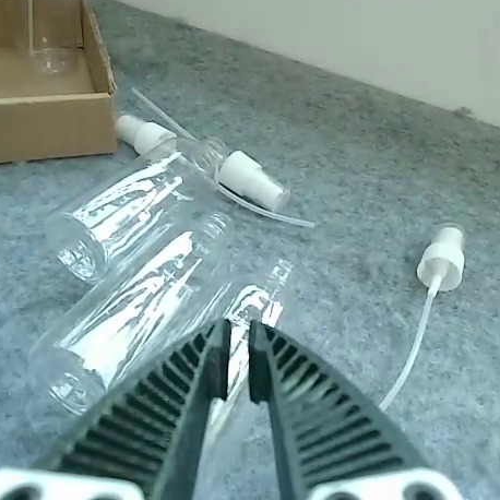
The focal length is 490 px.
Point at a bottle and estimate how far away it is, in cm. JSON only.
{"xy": [102, 358], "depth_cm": 21.0}
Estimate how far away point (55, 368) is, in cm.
20.5
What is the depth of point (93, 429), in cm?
8.8
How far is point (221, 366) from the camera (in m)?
0.12
